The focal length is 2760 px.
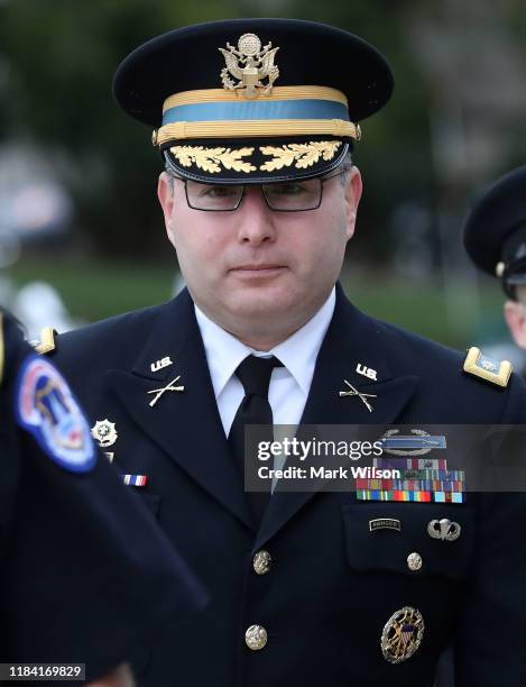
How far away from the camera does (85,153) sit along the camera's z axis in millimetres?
57469

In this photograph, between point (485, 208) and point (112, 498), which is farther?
point (485, 208)

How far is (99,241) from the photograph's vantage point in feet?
198

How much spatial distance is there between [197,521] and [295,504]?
22 cm

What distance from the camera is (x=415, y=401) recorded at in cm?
668

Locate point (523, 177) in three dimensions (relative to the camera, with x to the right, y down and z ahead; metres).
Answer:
(0.80, -0.51, 8.52)

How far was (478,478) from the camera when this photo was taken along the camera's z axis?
21.5 ft

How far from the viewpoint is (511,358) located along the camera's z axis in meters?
21.1

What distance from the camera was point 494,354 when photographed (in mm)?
22094

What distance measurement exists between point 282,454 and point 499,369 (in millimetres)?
756

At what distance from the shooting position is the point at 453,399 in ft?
22.0

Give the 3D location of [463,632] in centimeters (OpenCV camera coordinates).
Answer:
(48, 68, 655)

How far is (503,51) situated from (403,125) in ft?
36.9

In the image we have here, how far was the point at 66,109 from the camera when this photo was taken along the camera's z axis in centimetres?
5641

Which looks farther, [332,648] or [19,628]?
[332,648]

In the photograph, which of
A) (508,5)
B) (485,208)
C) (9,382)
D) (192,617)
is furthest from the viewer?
(508,5)

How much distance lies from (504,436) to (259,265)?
0.92 m

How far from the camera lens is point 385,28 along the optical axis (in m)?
64.6

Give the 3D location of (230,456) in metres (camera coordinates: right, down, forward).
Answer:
(-0.07, 0.26, 6.29)

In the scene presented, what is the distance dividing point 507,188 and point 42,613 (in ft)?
14.9

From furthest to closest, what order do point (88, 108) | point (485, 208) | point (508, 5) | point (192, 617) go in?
1. point (508, 5)
2. point (88, 108)
3. point (485, 208)
4. point (192, 617)

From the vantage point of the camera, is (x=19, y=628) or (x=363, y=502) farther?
(x=363, y=502)

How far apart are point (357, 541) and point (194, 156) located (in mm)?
949
